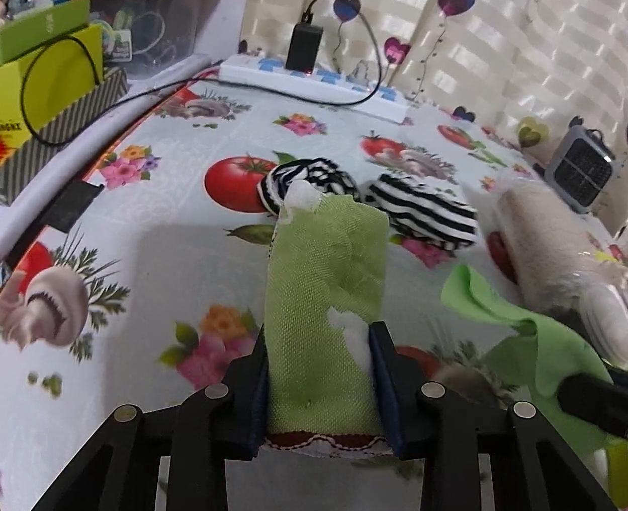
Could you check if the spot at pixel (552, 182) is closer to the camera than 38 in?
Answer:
Yes.
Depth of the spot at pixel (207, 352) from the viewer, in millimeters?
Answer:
Around 141 mm.
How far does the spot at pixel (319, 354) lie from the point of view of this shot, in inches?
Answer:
I'd say 3.6 in.
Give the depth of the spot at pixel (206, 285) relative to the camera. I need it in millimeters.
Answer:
About 164 mm.
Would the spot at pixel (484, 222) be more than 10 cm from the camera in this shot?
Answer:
Yes.
